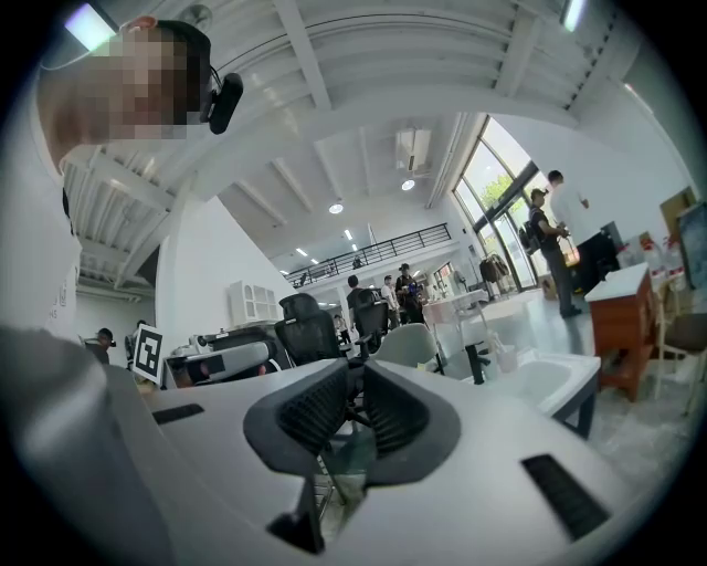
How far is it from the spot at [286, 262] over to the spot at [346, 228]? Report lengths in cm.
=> 345.2 cm
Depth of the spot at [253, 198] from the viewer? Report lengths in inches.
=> 206.8 in
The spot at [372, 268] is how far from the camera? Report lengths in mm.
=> 6632 mm
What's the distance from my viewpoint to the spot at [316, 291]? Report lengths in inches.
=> 273.1 in
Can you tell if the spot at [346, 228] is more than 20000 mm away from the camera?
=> nope
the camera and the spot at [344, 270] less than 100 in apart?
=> nope
